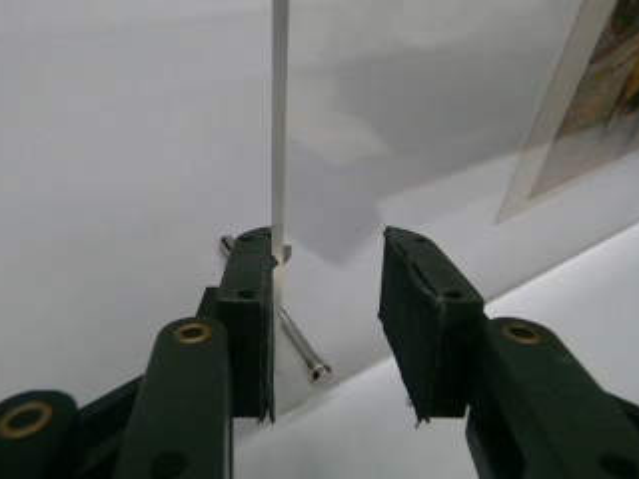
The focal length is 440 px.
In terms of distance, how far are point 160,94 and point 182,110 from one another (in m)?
0.017

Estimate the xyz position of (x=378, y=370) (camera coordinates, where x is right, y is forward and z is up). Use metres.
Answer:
(0.020, 0.150, -0.045)

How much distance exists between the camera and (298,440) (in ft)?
0.440

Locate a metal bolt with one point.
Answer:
(300, 346)

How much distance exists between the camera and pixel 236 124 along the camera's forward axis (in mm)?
219

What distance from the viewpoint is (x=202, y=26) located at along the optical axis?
0.888ft

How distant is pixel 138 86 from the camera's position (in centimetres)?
22.3

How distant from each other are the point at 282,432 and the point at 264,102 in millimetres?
169

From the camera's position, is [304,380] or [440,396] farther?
[304,380]

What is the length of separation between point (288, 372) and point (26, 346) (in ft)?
0.280

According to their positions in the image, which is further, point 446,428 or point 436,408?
point 446,428

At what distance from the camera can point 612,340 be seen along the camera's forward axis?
18.6 cm

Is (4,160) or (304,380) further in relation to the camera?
(4,160)

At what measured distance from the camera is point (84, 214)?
0.548 ft

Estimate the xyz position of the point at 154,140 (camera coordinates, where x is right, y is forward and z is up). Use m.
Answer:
(-0.079, 0.200, 0.047)

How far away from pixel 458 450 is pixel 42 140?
0.208 meters

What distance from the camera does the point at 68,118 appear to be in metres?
0.198

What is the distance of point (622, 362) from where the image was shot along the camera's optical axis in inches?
7.09
